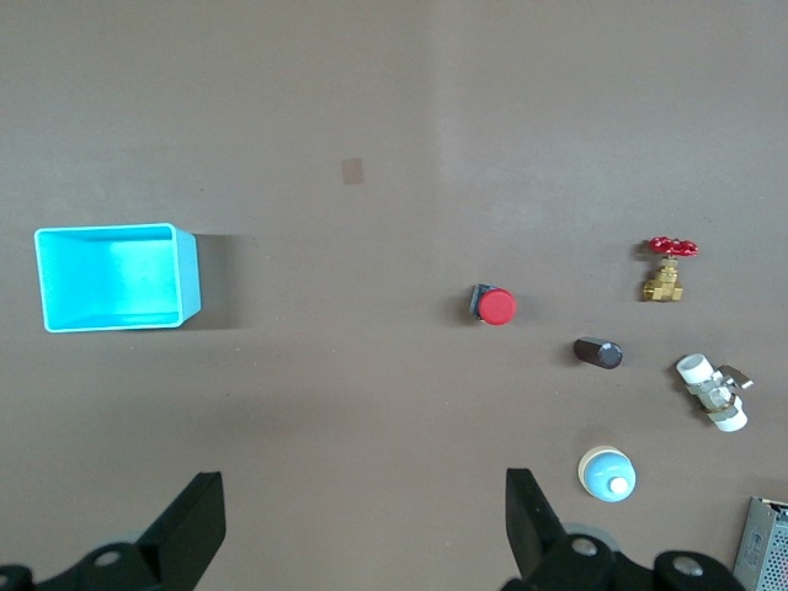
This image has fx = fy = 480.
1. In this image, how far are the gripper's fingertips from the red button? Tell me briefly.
approx 35.6cm
